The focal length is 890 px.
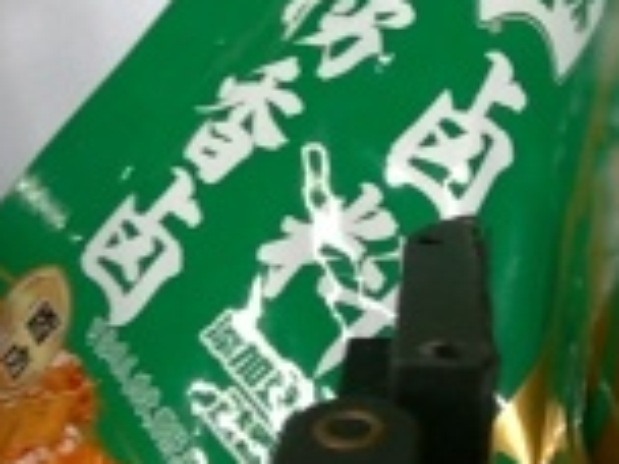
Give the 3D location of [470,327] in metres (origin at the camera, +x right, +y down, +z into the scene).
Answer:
(0.015, 0.009, 0.081)

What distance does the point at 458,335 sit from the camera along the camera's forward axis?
0.080 m

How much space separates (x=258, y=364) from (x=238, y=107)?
0.151ft

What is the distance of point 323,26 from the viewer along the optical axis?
15.1cm

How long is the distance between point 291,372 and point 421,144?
0.040 metres

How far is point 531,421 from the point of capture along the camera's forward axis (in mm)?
91

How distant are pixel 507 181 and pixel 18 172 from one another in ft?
0.407

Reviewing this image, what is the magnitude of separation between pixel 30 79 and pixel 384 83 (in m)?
0.096

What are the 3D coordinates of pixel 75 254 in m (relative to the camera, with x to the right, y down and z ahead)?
(-0.041, 0.004, 0.164)

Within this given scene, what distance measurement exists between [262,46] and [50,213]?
51 millimetres

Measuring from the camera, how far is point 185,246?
0.150 metres

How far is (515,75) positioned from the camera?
11.9 cm

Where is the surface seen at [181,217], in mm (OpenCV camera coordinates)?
(-21, -2, 153)

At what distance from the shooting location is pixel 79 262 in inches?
6.38

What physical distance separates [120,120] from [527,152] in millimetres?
91

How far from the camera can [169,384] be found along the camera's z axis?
5.60 inches

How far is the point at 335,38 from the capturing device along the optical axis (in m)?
0.149

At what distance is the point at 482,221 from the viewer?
0.346 feet
